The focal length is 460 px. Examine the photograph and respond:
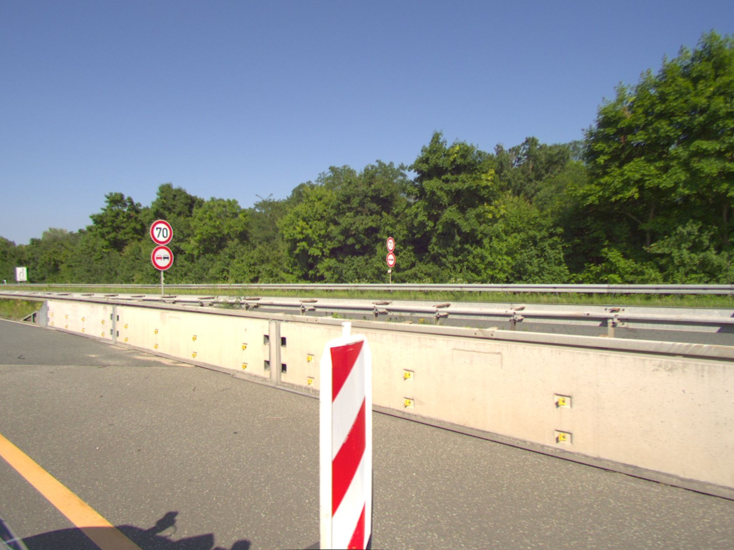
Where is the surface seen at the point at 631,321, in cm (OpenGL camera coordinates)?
(370, -63, -671)

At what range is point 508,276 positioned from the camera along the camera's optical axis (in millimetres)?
23090

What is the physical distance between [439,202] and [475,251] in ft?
10.1

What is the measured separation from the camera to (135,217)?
5240 cm

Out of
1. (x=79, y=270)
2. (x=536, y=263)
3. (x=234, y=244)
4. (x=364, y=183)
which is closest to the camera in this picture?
(x=536, y=263)

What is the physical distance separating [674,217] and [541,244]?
17.7ft

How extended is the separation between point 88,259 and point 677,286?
5520 centimetres

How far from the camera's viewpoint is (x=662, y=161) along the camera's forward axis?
17849 millimetres

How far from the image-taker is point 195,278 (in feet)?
129

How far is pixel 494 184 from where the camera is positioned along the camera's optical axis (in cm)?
2383

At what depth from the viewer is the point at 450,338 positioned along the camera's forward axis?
6233mm

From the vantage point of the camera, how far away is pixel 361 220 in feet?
94.8

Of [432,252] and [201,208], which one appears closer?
[432,252]

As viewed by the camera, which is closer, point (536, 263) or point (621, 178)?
point (621, 178)

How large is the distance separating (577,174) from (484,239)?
53.8 ft

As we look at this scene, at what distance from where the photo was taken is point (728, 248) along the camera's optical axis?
18.0 m

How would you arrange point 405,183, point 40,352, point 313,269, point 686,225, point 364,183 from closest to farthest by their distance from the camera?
point 40,352 < point 686,225 < point 405,183 < point 364,183 < point 313,269

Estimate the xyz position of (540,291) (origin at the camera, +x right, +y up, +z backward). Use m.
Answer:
(7.08, -0.64, -19.30)

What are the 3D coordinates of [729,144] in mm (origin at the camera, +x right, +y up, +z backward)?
(12072, 4254, -16129)

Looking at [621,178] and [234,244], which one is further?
[234,244]

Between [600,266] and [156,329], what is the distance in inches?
869

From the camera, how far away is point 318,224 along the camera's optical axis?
31203 mm

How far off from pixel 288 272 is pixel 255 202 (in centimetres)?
3782
